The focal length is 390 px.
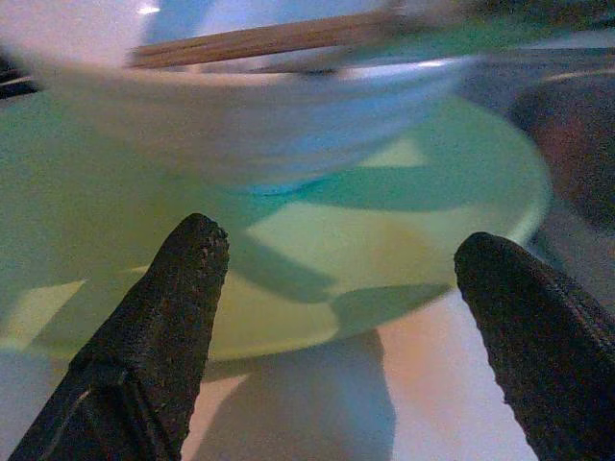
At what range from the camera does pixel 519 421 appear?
0.08 m

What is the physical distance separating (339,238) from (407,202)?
3.6 cm

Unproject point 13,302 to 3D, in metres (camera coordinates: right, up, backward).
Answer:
(-0.091, -0.021, -0.118)

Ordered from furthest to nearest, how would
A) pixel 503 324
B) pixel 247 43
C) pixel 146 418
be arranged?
pixel 247 43 > pixel 503 324 > pixel 146 418

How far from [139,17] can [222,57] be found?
0.09 meters

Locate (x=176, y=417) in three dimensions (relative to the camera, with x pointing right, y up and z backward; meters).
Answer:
(-0.024, -0.032, -0.068)

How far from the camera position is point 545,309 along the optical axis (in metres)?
0.07

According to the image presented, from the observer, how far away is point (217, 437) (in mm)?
108

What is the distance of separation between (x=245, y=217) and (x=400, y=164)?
7.5cm

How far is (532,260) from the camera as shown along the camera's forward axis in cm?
8.1

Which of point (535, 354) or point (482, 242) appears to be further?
point (482, 242)

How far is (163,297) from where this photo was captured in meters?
0.07

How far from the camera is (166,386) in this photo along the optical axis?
0.07m

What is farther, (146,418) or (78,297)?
(78,297)

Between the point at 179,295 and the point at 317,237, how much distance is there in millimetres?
77

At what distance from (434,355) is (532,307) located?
0.05 meters

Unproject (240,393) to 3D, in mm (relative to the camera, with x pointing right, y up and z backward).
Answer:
(-21, -47, -115)

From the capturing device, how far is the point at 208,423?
110 mm

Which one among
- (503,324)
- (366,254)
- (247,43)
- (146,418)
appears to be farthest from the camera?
(366,254)

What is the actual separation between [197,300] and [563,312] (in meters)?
0.07

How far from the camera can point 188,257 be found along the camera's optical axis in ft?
0.27

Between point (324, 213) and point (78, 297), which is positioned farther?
point (324, 213)

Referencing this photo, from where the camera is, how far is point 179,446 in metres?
0.07
